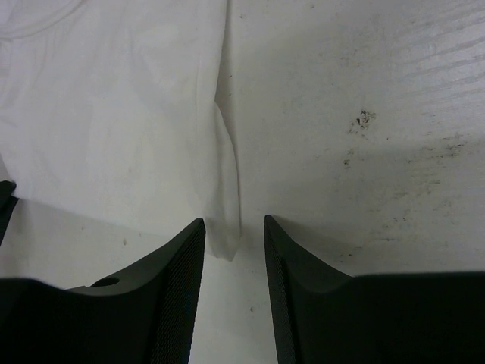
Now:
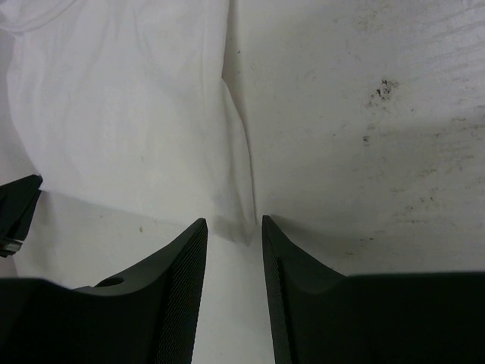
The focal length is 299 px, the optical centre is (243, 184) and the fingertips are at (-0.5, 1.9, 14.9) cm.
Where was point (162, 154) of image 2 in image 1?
[150, 168]
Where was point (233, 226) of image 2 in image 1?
[217, 242]
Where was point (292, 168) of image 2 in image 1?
[277, 187]
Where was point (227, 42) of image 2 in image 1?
[221, 68]
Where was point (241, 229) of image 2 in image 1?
[225, 245]
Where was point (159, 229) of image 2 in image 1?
[144, 242]
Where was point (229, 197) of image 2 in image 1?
[215, 213]
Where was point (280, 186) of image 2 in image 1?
[265, 203]
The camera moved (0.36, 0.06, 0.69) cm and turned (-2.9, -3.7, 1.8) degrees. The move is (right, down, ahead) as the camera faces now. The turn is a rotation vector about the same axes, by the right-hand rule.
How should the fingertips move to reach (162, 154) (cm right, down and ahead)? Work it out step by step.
In image 1: (150, 168)
Lens distortion: small
With the camera's turn undone = (150, 168) rotated by (2.9, 3.7, -1.8) degrees = (170, 156)
Shift in x = 170 - 162 = 8 px, too small to triangulate
Depth by eye ≈ 19.8 cm
Right of the camera = (x - centre x) × depth / focal length = (162 - 243) × 19.8 / 299 = -5.4 cm
Down from the camera = (y - centre y) × depth / focal length = (154 - 184) × 19.8 / 299 = -2.0 cm
Offset = (right, down, depth) - fingertips = (-5.4, -2.0, 19.8) - (-0.5, 1.9, 14.9) = (-4.9, -3.9, 4.9) cm
If I closed now, would that point be between the fingertips? no
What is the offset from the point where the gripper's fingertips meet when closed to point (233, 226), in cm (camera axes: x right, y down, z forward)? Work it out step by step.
In image 1: (217, 242)
Lens distortion: small
With the camera's turn undone = (217, 242) rotated by (2.9, 3.7, -1.8) degrees = (238, 227)
Shift in x = 238 - 233 = 5 px, too small to triangulate
Depth by eye ≈ 17.0 cm
Right of the camera = (x - centre x) × depth / focal length = (233 - 243) × 17.0 / 299 = -0.6 cm
Down from the camera = (y - centre y) × depth / focal length = (226 - 184) × 17.0 / 299 = 2.4 cm
Offset = (right, down, depth) - fingertips = (-0.6, 2.4, 17.0) - (-0.5, 1.9, 14.9) = (-0.1, 0.5, 2.1) cm
If I closed now, would that point be between the fingertips? no
